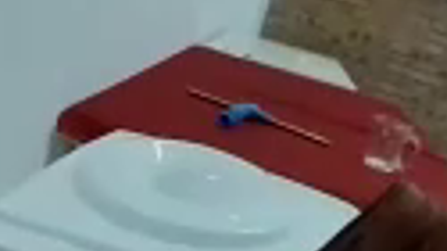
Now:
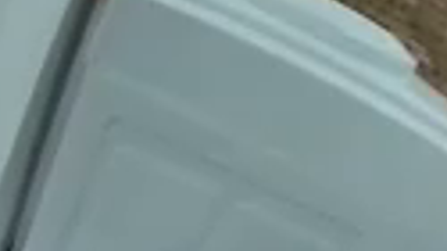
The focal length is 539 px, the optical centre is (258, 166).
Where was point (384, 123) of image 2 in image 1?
out of view
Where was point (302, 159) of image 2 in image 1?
out of view
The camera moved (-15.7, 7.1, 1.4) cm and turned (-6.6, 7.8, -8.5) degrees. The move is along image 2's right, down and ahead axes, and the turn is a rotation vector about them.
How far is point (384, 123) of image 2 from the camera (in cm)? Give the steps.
In image 1: out of view, so can't triangulate
Estimated depth ≈ 29.8 cm
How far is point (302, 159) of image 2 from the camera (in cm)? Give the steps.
In image 1: out of view, so can't triangulate
Estimated depth ≈ 31.0 cm
